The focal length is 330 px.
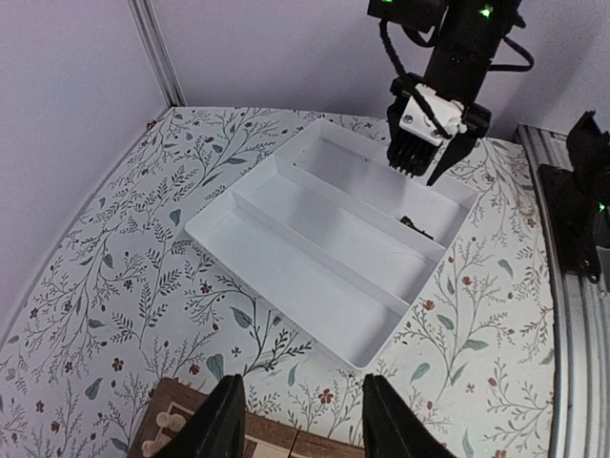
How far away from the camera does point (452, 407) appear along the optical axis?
0.829 ft

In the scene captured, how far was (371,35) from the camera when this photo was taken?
1.531 ft

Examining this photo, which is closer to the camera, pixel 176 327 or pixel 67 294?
pixel 176 327

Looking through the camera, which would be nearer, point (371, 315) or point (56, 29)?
point (371, 315)

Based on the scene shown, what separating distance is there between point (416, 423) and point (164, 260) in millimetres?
387

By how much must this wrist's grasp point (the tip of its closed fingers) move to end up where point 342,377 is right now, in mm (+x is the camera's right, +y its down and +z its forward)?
(38, 94, 194)

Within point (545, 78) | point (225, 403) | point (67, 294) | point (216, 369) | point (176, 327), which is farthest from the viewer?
point (545, 78)

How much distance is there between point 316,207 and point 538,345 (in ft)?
1.038

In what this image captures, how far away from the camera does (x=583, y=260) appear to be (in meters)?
0.311

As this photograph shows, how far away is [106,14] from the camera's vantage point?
0.438m

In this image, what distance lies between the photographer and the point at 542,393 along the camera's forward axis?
0.786ft

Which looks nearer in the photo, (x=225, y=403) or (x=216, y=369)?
(x=225, y=403)

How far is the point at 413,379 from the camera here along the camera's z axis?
27.7cm

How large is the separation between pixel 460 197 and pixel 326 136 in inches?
8.83

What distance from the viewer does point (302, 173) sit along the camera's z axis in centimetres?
42.4

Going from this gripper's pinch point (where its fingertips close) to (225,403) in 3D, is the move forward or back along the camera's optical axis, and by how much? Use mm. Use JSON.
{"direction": "back", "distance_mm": 20}

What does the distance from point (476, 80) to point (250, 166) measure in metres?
0.337

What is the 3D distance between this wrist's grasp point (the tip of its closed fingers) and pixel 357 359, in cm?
22.2

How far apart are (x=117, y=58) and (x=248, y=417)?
631 mm

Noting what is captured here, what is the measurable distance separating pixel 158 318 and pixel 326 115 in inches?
16.43

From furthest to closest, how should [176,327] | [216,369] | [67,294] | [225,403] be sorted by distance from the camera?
[67,294] > [176,327] > [216,369] > [225,403]

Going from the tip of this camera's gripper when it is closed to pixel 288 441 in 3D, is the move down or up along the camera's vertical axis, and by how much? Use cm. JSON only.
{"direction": "down", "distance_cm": 13.1}

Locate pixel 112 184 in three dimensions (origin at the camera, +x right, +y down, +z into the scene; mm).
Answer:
(-333, -70, 502)

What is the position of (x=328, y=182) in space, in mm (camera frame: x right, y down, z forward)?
(35, -58, 442)

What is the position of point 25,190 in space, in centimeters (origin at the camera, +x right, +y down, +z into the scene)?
(-43.2, -5.4, 37.7)

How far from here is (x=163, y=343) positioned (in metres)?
0.324

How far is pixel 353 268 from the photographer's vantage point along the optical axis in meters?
0.326
